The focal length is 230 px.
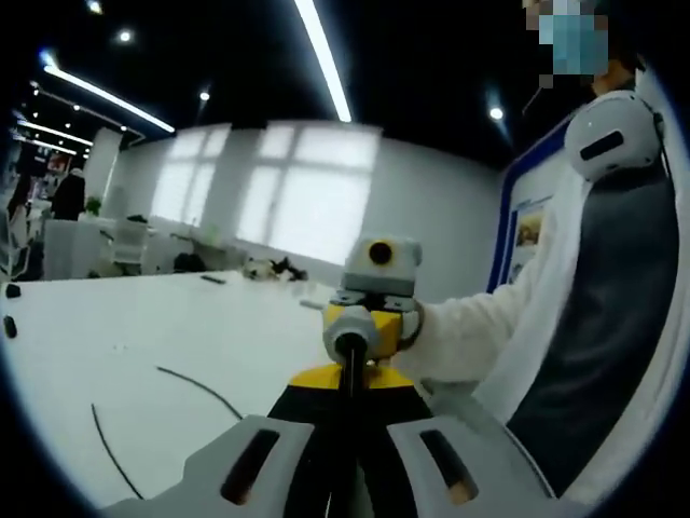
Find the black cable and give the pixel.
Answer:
[352,360]

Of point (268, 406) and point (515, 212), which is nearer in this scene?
point (268, 406)

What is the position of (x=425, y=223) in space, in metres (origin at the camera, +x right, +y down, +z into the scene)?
(0.868, -0.410, 2.440)

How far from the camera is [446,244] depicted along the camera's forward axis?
2409 mm

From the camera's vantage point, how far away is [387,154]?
2.48 meters

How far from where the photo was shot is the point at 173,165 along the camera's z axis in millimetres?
2864

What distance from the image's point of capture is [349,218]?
256.4 centimetres

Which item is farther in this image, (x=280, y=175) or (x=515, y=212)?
(x=280, y=175)

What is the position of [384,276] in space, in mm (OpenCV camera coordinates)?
(38, 17, 234)

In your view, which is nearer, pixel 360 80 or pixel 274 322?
pixel 274 322

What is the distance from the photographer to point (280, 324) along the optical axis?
93.3 cm

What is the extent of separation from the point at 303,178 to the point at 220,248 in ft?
4.23

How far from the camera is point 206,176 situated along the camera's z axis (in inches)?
109.47

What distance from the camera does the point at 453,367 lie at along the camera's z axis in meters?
0.30

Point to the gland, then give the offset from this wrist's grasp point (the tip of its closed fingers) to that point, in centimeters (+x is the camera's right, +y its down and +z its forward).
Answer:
[352, 323], offset (-0.2, -2.9, -1.0)

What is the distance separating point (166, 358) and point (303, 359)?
16.90 inches

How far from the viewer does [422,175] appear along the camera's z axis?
7.985 ft

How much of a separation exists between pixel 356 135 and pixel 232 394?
9.336 ft

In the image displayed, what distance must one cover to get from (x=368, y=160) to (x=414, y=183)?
0.61 meters
